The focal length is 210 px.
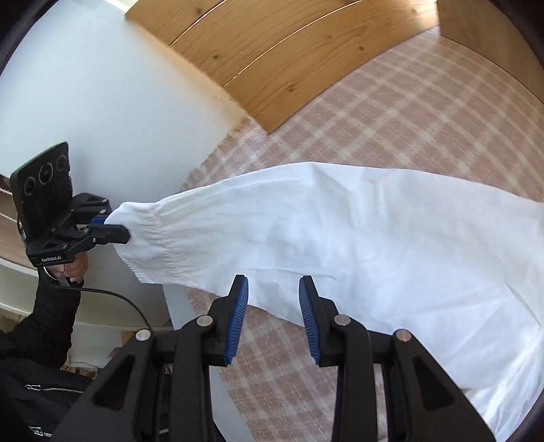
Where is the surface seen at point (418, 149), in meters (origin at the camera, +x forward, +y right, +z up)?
(0.210, 0.187, 0.099)

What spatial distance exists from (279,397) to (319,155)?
14.06 inches

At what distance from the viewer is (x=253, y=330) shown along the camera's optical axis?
0.897ft

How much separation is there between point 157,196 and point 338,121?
1.293 feet

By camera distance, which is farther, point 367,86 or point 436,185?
point 367,86

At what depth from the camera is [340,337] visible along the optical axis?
7.0 cm

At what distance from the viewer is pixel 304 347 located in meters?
0.229

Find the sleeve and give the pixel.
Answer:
[306, 224]

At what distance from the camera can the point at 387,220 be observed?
209 millimetres

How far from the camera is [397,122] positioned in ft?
0.762

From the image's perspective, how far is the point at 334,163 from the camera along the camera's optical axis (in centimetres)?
27.6

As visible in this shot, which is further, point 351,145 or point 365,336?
point 351,145

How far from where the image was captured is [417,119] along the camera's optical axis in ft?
0.708

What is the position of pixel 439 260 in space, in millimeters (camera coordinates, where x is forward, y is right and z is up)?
(170, 178, -37)

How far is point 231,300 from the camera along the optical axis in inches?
3.70

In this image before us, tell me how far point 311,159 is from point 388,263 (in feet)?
0.596

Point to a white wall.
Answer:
[112, 88]

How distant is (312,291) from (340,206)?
0.147 metres
